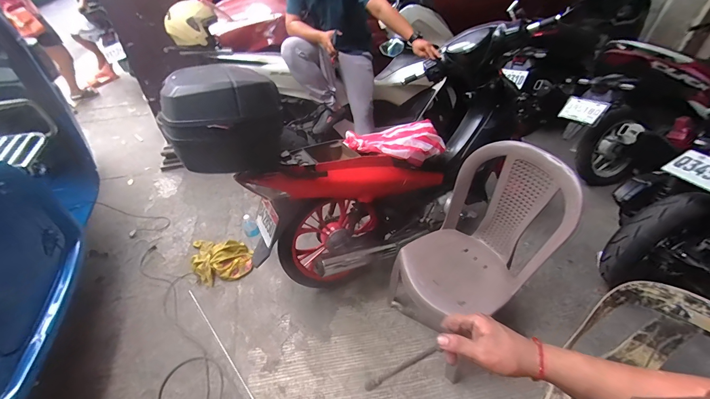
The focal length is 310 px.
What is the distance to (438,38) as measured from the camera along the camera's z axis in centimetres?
195.6

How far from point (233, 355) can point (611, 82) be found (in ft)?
7.963

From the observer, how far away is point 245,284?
1.703 m

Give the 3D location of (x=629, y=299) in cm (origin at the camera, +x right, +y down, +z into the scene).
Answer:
(83.4, 30.4, 95.2)

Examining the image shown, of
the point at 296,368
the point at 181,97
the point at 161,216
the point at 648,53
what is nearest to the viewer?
the point at 181,97

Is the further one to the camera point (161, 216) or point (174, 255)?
point (161, 216)

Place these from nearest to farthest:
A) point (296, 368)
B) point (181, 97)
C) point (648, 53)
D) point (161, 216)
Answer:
point (181, 97) → point (296, 368) → point (648, 53) → point (161, 216)

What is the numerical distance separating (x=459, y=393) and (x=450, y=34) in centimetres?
191.9

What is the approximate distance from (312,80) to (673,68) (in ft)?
6.302

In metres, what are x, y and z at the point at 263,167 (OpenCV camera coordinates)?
(-0.319, -0.112, 1.097)

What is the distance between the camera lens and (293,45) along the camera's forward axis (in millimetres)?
1688

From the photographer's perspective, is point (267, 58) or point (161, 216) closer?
point (267, 58)

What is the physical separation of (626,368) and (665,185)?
149.5cm

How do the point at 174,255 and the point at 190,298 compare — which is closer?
the point at 190,298

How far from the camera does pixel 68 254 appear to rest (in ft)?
4.373

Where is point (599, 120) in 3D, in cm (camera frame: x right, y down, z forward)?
(144.9, -46.9, 186.3)

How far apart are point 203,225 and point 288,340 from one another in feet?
3.272

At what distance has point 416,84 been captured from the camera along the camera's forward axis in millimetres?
2148

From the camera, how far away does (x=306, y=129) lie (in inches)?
84.60

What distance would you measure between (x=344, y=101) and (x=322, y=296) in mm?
1199

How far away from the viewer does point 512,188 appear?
3.812 ft

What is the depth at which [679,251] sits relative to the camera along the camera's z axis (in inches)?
52.00

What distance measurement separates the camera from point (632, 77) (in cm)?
171.9
